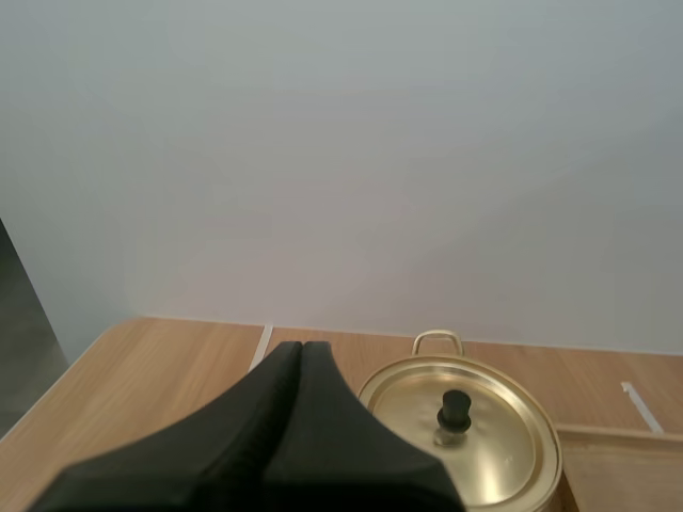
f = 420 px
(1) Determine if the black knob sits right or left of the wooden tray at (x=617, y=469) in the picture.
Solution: left
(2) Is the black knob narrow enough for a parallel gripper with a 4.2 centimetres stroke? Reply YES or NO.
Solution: YES
